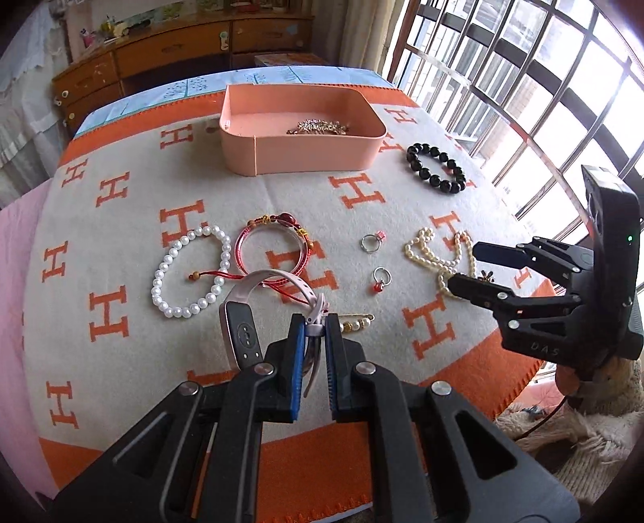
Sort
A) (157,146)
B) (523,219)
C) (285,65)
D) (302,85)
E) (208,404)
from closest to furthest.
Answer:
(208,404) < (157,146) < (302,85) < (523,219) < (285,65)

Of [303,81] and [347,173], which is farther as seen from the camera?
[303,81]

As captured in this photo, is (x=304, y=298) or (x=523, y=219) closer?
(x=304, y=298)

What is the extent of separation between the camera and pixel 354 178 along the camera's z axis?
0.259 metres

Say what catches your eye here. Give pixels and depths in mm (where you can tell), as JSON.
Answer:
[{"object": "pearl safety pin", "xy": [356, 324], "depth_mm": 179}, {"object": "wooden dresser", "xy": [181, 56]}, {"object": "black bead bracelet", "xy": [437, 169]}, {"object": "pink tray", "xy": [302, 149], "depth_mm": 225}, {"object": "red cord bangle", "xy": [274, 250]}, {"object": "pink smartwatch", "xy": [242, 326], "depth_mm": 138}]

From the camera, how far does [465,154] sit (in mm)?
341

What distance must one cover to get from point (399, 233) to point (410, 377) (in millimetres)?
134

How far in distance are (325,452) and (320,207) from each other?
209 millimetres

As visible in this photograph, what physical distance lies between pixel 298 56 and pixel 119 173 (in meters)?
0.837

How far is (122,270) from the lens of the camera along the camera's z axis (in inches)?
6.72

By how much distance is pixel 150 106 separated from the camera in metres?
0.300

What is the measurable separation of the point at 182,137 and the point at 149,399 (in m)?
0.292

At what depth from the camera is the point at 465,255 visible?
0.234m

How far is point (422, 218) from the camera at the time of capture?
0.248m

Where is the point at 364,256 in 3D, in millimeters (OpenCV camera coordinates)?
(42, 3, 214)

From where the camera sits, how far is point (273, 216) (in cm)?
21.1

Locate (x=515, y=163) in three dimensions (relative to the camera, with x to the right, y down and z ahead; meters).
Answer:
(0.534, -0.240, 0.471)

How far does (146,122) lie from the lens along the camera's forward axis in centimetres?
27.3
